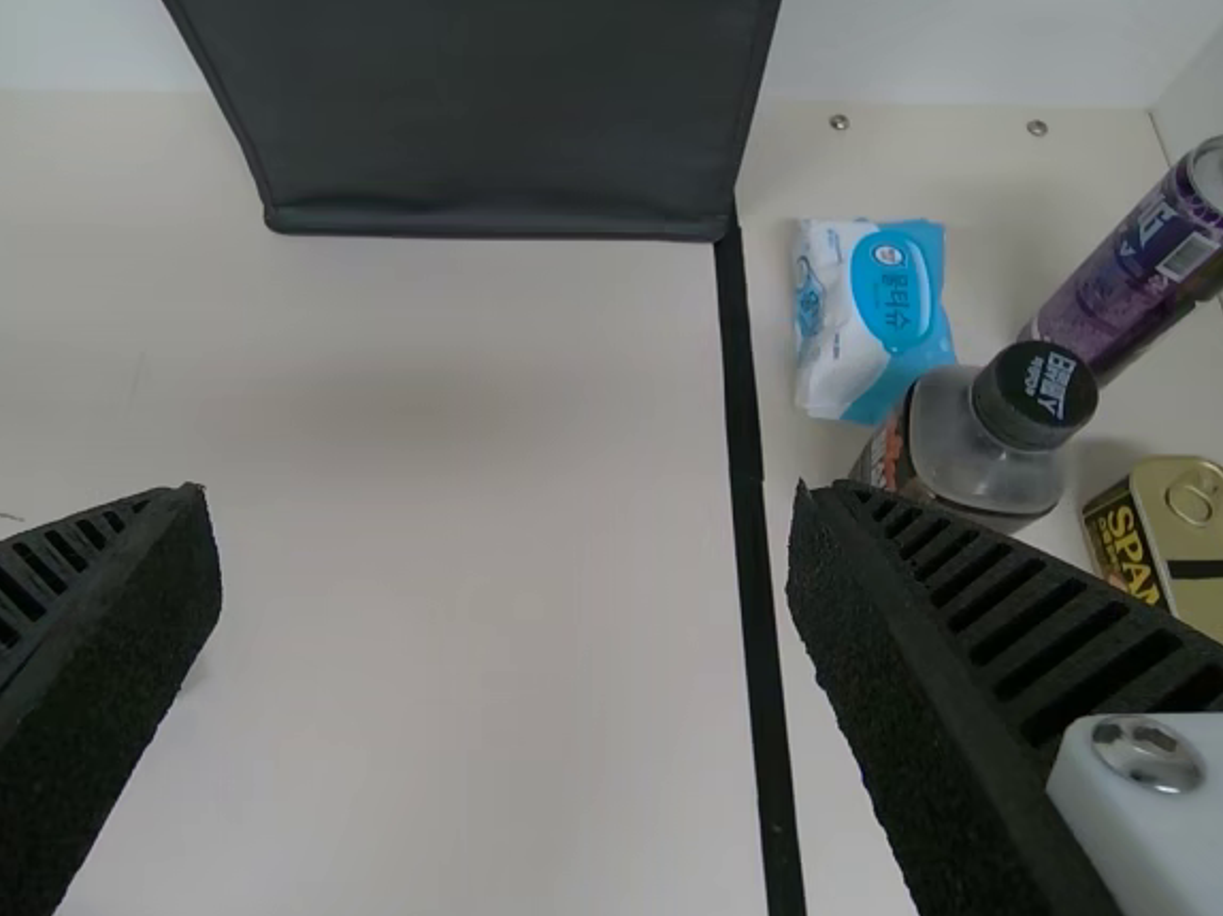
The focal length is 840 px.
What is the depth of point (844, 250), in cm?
48.1
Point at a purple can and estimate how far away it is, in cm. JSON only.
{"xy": [1175, 252], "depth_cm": 39.5}
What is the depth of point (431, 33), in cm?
41.8
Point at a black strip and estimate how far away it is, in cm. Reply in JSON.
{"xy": [736, 324], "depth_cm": 51.9}
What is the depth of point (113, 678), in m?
0.086
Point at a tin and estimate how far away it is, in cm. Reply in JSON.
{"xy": [1166, 529], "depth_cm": 42.0}
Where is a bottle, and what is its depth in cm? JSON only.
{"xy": [972, 442], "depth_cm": 33.5}
